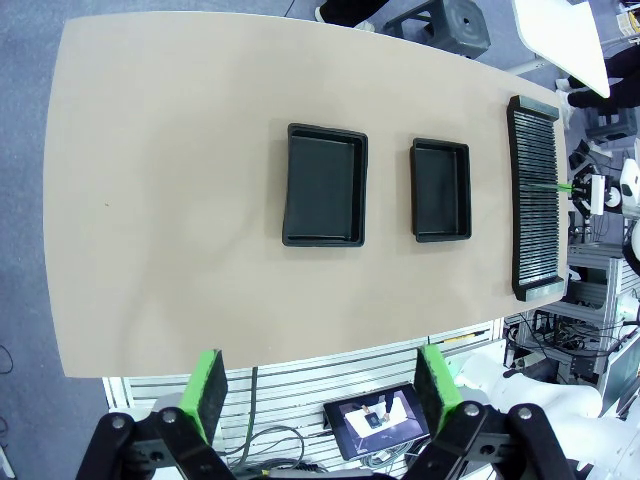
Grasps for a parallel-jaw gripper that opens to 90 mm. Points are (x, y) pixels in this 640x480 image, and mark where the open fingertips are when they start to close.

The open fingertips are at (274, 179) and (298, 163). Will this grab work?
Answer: No

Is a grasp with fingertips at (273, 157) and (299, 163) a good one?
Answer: Yes

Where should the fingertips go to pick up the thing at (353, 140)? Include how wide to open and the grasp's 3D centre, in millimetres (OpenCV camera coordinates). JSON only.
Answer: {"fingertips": [[272, 169], [300, 172]], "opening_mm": 47, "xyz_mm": [-54, -117, 560]}

